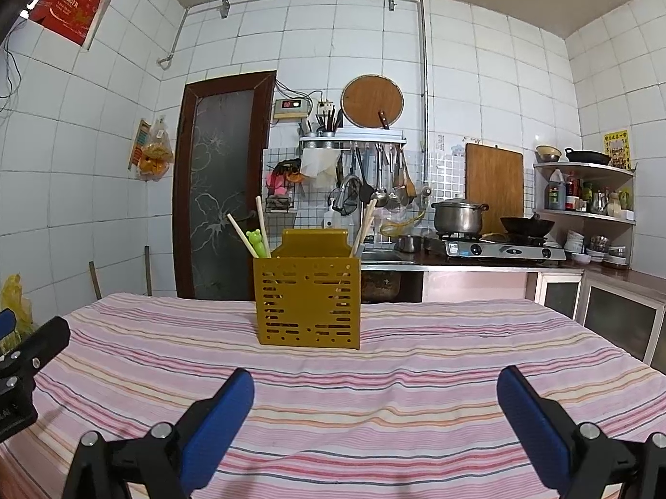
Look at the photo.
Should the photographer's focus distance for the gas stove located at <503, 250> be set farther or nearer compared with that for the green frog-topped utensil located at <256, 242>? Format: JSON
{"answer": "farther"}
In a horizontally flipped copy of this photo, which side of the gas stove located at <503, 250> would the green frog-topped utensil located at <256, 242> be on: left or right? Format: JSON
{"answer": "right"}
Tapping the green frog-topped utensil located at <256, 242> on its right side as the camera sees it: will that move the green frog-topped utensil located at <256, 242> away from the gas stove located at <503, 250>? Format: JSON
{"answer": "yes"}
